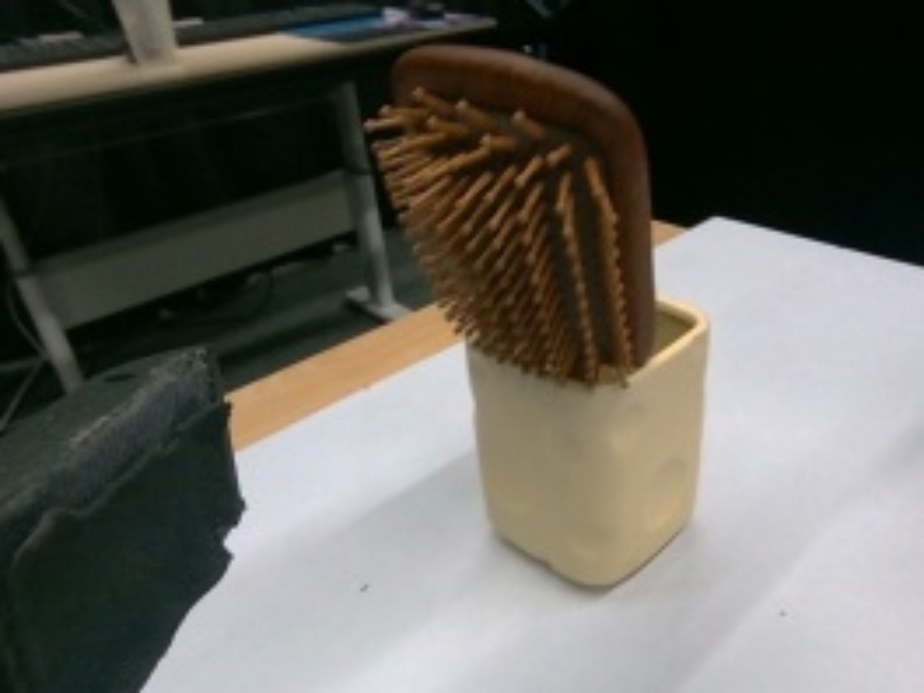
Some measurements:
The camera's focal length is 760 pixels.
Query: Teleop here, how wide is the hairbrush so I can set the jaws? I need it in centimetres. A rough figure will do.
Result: For the hairbrush, the width is 8 centimetres.
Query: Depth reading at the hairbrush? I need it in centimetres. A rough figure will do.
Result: Measured from the camera, the hairbrush is 21 centimetres away.
